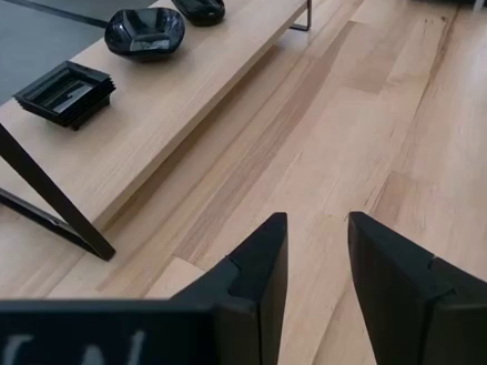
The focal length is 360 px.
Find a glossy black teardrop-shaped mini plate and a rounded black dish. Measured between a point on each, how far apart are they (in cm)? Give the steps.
Glossy black teardrop-shaped mini plate: pixel (200, 4), depth: about 44.0 cm
Rounded black dish: pixel (145, 30), depth: about 39.8 cm
Offset across the image: about 6.9 cm
Depth offset = 44.0 - 39.8 = 4.2 cm
Straight-line distance = sqrt(offset across the image^2 + depth offset^2) = sqrt(6.9^2 + 4.2^2) = 8.1 cm
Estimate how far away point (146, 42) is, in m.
0.386
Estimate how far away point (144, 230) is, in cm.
31.5
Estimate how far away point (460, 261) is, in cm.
28.6
